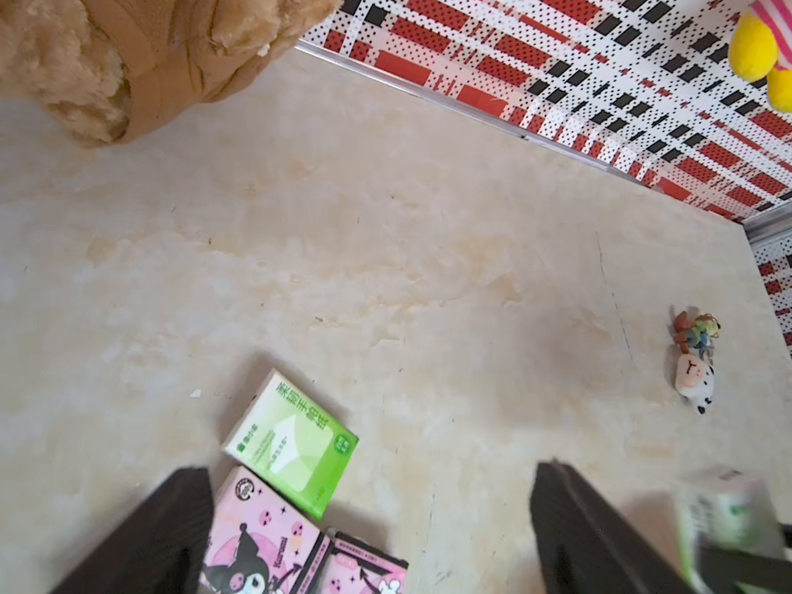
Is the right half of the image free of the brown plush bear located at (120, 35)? Yes.
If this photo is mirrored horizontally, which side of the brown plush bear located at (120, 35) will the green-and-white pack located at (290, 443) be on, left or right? Left.
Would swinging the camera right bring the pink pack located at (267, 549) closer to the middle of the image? No.
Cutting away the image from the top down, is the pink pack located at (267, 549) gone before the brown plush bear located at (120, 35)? No.
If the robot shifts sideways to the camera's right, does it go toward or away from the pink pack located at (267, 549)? Away from.
